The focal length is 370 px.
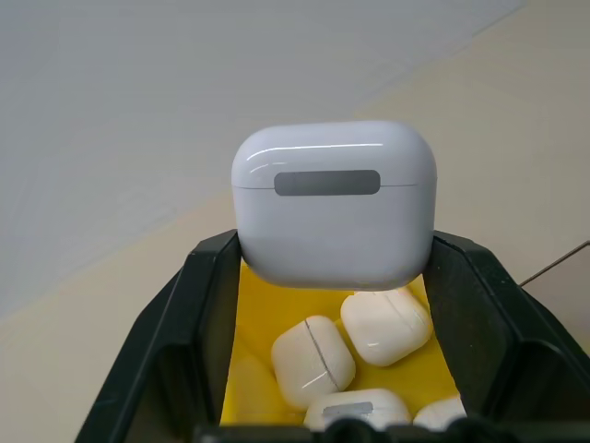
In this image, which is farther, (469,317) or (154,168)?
(154,168)

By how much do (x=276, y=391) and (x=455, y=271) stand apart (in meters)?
0.14

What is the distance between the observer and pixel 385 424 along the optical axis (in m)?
0.15

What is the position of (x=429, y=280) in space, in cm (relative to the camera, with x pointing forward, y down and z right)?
(9.2, 1.4, 3.4)

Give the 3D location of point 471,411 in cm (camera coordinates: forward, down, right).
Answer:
(7.0, 3.6, 3.4)

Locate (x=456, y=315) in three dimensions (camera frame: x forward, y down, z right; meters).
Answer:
(0.076, 0.019, 0.034)

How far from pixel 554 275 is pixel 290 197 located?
18.0 cm

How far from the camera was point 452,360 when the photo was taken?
0.08m

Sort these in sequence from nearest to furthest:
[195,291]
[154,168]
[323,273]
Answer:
1. [195,291]
2. [323,273]
3. [154,168]

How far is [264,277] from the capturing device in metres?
0.10

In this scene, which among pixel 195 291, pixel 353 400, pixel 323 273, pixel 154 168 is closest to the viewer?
pixel 195 291

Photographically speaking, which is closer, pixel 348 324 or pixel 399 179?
pixel 399 179

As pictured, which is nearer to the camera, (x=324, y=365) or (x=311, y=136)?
(x=311, y=136)

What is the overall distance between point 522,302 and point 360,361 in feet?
0.51

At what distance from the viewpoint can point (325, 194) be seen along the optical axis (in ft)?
0.27

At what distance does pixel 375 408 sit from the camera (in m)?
0.16

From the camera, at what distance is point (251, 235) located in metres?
0.09

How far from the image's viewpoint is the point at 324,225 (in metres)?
0.09

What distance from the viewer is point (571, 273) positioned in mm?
189

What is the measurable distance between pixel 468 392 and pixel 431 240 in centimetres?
3.4

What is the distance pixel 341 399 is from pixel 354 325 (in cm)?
4.0

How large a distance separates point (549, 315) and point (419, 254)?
2.9 centimetres

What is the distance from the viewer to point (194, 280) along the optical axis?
7.1 centimetres
